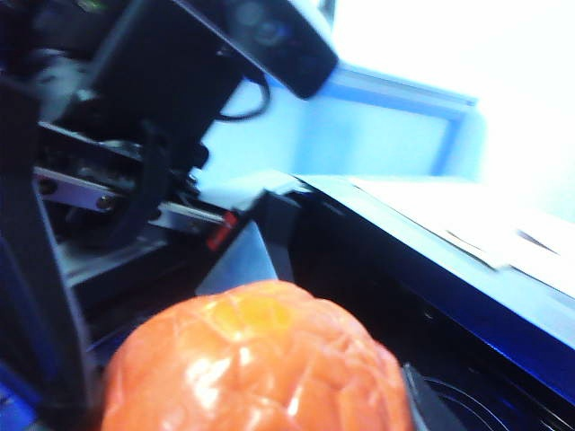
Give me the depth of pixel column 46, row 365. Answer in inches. 3.3 inches
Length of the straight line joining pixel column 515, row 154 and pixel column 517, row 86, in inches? 4.8 inches
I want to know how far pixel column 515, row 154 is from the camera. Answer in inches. 29.7 inches
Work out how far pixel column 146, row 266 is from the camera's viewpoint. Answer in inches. 6.6 inches
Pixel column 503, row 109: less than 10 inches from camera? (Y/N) N
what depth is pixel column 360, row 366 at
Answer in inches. 3.2 inches
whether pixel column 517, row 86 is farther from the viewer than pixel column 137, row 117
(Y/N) Y
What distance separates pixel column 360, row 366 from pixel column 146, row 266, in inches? 4.4 inches
